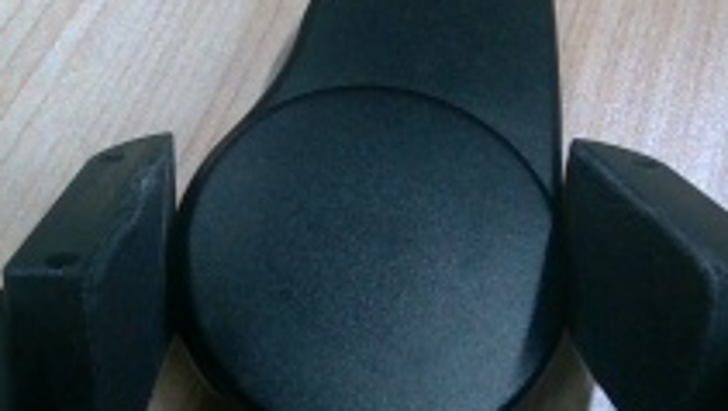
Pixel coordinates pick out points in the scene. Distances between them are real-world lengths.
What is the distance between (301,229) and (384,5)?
1.42 inches

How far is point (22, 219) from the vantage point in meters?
0.107

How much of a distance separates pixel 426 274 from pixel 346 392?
1.5cm

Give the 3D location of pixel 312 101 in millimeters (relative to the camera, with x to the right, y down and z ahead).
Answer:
(-6, -13, 90)

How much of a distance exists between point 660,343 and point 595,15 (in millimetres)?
71

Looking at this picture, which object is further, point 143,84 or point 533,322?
point 143,84

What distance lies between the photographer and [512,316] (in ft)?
0.277

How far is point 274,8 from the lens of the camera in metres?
0.124

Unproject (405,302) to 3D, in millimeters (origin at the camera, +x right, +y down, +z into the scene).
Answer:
(4, 10, 83)

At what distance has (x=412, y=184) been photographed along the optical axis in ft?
0.287

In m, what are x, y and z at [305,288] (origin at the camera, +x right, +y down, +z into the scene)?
(-0.007, 0.009, 0.083)

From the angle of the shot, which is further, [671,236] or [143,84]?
[143,84]

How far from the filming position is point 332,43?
99 millimetres

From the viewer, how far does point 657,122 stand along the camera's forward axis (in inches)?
4.83

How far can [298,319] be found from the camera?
3.22 inches

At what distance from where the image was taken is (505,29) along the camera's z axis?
10.2 cm

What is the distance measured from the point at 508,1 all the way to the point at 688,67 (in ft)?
0.134

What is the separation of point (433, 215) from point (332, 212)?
0.011m

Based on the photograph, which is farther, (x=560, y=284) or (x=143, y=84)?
(x=143, y=84)

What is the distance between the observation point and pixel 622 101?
0.405ft
